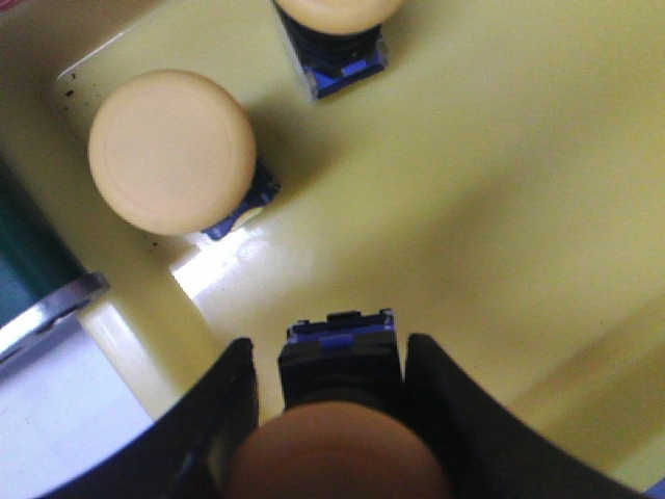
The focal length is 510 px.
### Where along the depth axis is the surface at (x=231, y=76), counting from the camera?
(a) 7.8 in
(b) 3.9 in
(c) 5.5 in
(a) 7.8 in

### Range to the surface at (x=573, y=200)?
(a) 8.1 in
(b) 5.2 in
(a) 8.1 in

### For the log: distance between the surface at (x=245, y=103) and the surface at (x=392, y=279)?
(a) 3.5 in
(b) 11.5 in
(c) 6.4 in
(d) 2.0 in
(a) 3.5 in

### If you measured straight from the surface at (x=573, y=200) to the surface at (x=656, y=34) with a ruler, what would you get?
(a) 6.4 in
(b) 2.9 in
(b) 2.9 in

